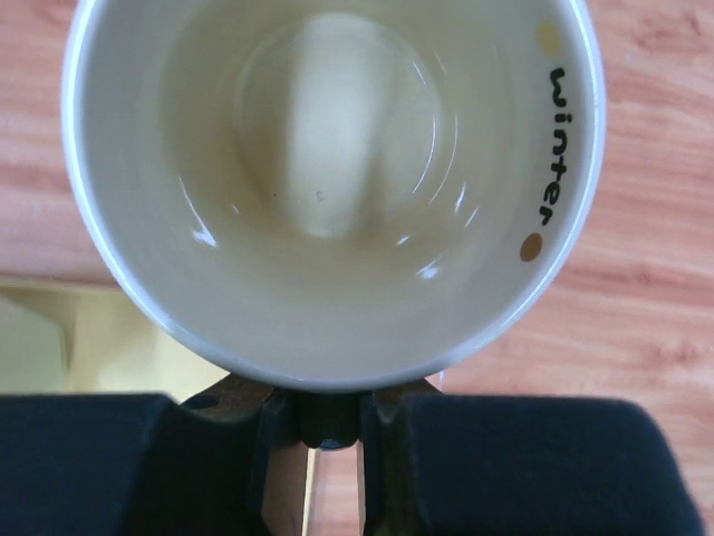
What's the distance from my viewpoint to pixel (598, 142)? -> 2.9 in
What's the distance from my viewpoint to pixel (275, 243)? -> 4.9 in
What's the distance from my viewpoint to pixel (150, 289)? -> 2.9 in
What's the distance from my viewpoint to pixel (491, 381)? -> 11.6 in
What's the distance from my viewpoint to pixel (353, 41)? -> 5.1 in
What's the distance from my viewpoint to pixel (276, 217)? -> 5.3 in
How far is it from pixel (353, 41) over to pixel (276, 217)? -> 2.3 in
